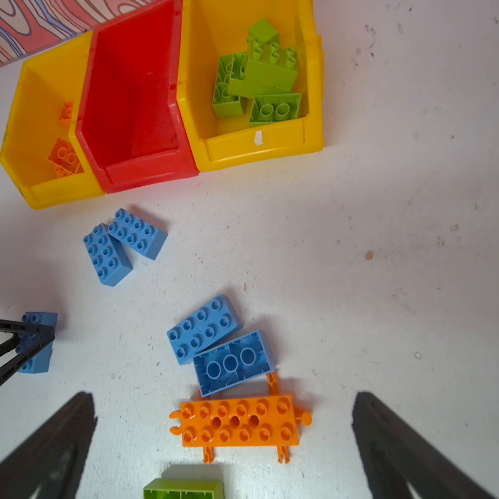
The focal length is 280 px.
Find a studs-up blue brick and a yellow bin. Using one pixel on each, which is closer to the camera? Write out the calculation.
Studs-up blue brick: pixel (215, 321), depth ≈ 25.3 cm
Yellow bin: pixel (217, 21), depth ≈ 31.6 cm
Depths: 25.3 < 31.6
Closer: studs-up blue brick
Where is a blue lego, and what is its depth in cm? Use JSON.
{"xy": [132, 231], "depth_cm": 31.3}
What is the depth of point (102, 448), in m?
0.276
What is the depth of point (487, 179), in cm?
22.7
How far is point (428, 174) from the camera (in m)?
0.243
